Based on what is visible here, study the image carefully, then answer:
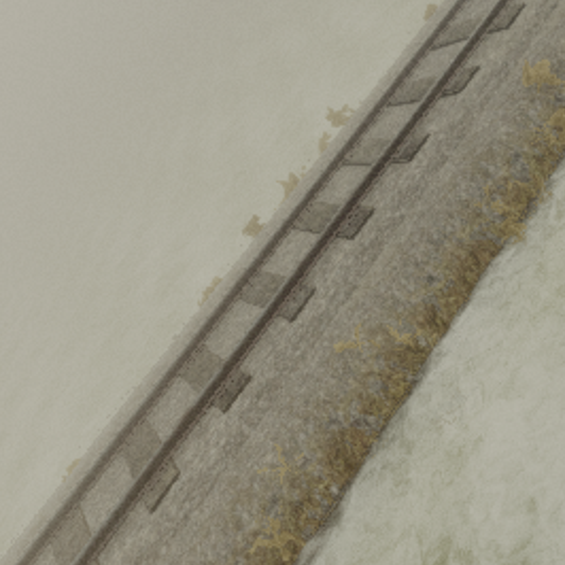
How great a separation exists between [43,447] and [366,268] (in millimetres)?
11938

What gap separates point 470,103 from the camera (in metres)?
9.53

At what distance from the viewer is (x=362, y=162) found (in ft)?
35.5

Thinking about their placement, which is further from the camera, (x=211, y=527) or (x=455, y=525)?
(x=211, y=527)

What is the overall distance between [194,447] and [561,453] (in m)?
4.48

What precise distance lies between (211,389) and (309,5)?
2584cm

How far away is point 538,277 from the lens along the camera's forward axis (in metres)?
8.09

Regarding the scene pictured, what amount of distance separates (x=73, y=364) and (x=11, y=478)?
3675 mm

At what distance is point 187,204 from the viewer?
23.2 m

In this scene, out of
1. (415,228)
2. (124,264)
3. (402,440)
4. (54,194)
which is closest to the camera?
(402,440)

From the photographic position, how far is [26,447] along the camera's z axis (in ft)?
61.6

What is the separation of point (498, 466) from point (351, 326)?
2255mm

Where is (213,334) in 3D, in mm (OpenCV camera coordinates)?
(-1073, 717, 10967)

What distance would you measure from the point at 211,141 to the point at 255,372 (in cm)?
1925

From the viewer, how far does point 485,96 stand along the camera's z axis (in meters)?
9.45

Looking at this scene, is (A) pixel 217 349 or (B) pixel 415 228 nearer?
(B) pixel 415 228

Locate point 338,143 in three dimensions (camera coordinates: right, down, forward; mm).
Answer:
(1087, -2741, 12806)

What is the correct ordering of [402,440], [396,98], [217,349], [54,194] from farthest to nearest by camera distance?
[54,194] → [396,98] → [217,349] → [402,440]

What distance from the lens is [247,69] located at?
31634 millimetres

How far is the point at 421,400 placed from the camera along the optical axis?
7.86 meters

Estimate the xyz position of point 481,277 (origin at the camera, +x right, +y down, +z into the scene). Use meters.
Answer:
(2.35, -0.12, 8.10)

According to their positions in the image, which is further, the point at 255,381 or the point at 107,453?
the point at 107,453
